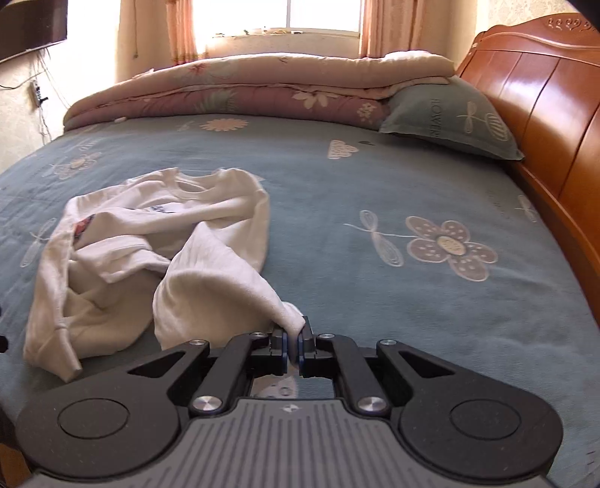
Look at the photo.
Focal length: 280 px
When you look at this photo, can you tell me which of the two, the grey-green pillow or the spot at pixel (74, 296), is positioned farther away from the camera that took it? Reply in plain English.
the grey-green pillow

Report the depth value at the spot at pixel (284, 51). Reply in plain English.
It's about 1984 millimeters away.

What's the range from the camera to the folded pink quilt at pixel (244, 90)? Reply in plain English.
Close to 851 millimeters.

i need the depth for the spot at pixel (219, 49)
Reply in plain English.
About 2024 millimeters.

